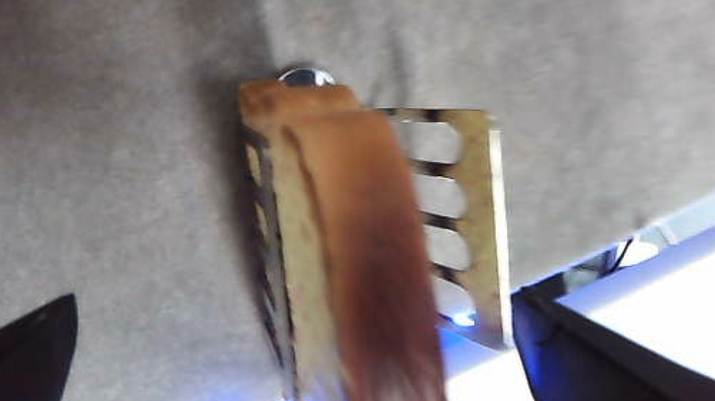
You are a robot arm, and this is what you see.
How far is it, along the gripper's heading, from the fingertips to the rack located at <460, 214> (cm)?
Around 9.7 cm
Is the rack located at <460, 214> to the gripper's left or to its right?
Right
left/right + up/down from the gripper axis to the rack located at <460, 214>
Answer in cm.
5.8 cm to the right, 2.0 cm down
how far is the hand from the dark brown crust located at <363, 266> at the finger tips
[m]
Around 0.034 m
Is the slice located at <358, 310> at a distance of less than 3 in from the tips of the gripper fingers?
Yep
